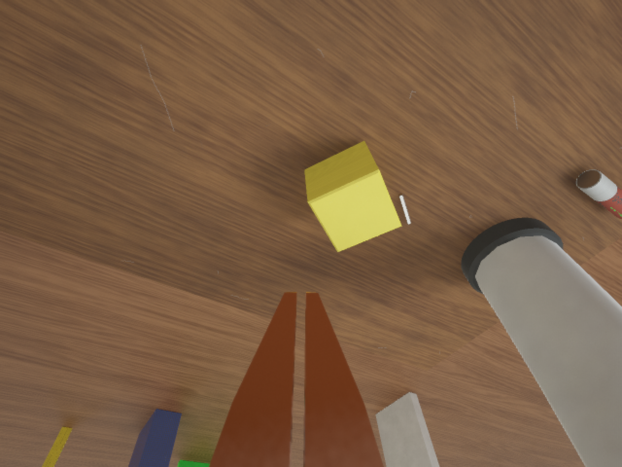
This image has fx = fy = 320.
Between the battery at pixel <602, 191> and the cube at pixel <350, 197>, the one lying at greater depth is the battery.
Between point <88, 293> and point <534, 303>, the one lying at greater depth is point <88, 293>.
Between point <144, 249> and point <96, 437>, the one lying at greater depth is point <96, 437>.
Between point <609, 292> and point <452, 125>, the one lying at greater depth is point <609, 292>.
